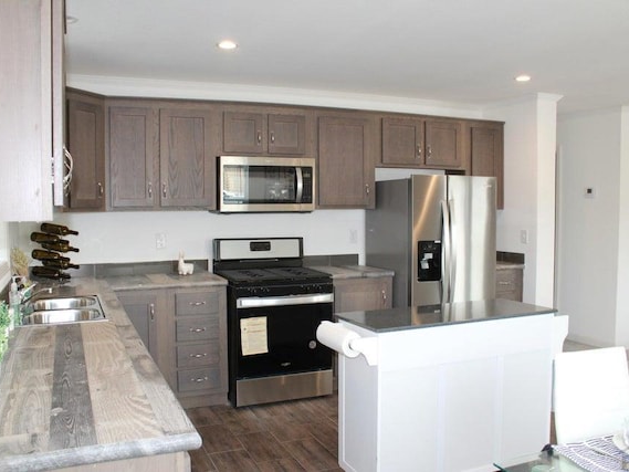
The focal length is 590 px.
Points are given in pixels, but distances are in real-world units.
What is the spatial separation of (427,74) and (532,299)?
2233 mm

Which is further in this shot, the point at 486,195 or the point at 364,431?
the point at 486,195

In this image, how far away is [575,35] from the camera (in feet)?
11.1

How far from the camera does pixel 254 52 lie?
373 centimetres

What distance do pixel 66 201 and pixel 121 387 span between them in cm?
234

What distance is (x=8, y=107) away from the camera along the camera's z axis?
4.53ft

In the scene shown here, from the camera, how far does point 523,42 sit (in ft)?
11.5

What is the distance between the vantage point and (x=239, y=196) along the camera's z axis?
14.4ft

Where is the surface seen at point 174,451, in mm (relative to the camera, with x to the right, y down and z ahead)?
(-322, 494, 1360)

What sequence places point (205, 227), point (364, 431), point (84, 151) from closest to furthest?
point (364, 431), point (84, 151), point (205, 227)

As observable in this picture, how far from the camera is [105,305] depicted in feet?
10.4

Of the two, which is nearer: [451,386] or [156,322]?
[451,386]

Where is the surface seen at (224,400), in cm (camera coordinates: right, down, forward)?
(-64, 118, 427)

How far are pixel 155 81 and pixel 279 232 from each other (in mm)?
1529

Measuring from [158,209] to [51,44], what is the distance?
9.65 ft

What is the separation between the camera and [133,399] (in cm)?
160

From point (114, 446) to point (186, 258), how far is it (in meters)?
3.41

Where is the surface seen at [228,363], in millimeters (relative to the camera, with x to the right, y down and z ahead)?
(-617, 909, 4250)

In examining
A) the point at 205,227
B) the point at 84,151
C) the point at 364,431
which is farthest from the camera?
the point at 205,227

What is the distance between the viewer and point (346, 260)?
5182 millimetres

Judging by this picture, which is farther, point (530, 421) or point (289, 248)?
point (289, 248)

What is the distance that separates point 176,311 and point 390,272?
1702mm

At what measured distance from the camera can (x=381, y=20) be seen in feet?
10.2
